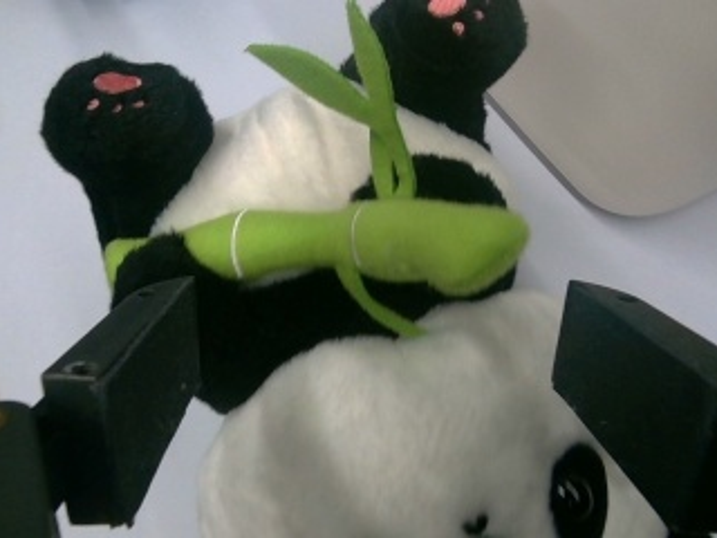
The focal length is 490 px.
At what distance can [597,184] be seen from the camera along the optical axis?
25.2 cm

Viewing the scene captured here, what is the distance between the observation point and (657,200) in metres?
0.247

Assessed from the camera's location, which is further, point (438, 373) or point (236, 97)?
point (236, 97)

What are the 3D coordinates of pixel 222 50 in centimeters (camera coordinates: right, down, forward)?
(-9.0, -14.4, 31.5)

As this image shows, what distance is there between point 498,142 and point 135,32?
0.836 feet

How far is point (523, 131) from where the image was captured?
27.0cm

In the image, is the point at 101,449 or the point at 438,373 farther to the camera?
the point at 438,373

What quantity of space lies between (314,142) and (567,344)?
0.094m

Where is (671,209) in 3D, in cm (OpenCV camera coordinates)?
(15.3, -2.9, 24.7)

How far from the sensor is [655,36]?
0.974 feet

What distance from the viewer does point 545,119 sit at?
270 millimetres

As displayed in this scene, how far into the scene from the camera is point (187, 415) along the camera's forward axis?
0.217 metres

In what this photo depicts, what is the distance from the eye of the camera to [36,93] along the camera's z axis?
307 millimetres

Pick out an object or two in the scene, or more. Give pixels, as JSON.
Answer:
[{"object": "panda", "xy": [348, 447]}, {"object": "bamboo", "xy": [370, 240]}]

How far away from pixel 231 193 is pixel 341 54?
196 millimetres

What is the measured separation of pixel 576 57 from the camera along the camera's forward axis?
0.947 ft

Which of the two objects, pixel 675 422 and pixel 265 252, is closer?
pixel 675 422
